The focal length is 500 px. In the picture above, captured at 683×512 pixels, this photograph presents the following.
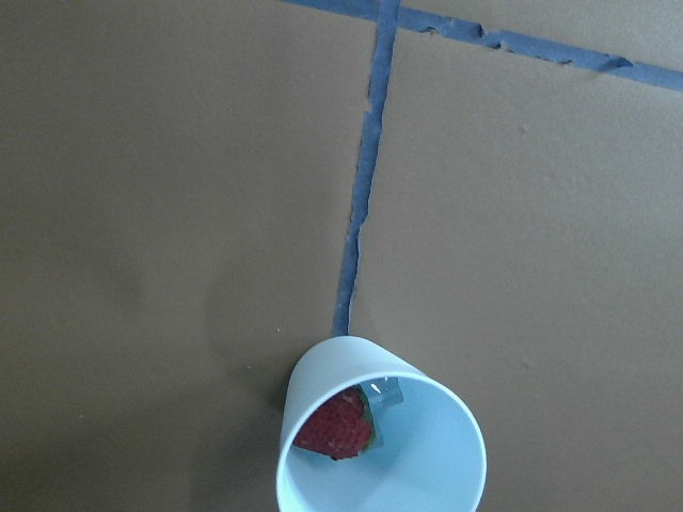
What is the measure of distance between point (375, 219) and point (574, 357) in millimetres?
139

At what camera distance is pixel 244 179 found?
0.23 m

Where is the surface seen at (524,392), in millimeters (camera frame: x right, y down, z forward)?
(101, 74, 274)

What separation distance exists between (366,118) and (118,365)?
6.59 inches

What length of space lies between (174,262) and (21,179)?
0.07m

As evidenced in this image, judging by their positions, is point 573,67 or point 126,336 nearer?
point 126,336

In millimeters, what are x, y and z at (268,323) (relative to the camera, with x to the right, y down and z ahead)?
(-36, 32, 245)

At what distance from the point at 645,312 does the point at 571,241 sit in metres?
0.06

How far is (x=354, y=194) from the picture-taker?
9.63 inches

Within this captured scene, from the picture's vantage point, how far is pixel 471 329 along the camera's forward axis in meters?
0.26

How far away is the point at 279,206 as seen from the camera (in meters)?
0.24

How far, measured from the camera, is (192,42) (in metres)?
0.22

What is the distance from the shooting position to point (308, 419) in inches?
9.32

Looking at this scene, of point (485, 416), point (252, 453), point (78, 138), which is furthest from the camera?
point (485, 416)

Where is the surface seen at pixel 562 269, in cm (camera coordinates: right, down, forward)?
(12.0, 0.6, 26.9)

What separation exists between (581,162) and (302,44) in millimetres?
156

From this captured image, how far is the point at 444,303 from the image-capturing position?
260 millimetres

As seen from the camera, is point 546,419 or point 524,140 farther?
point 546,419

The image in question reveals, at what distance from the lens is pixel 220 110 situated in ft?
0.75

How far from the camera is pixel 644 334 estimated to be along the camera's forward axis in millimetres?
282

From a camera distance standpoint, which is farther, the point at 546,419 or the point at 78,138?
the point at 546,419

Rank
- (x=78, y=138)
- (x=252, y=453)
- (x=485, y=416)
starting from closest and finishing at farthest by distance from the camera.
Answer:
(x=78, y=138)
(x=252, y=453)
(x=485, y=416)

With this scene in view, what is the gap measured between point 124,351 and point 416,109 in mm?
183
